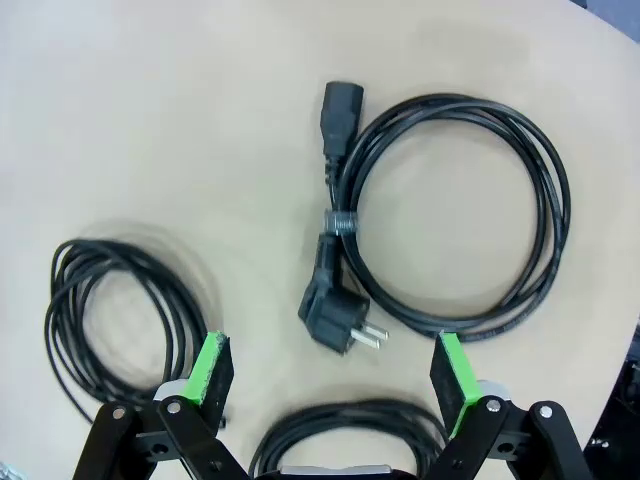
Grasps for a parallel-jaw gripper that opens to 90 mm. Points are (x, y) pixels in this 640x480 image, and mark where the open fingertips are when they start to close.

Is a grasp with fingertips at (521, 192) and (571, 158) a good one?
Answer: Yes

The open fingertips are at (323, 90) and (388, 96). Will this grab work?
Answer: No

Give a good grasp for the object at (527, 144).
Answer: [[308, 206], [374, 214]]

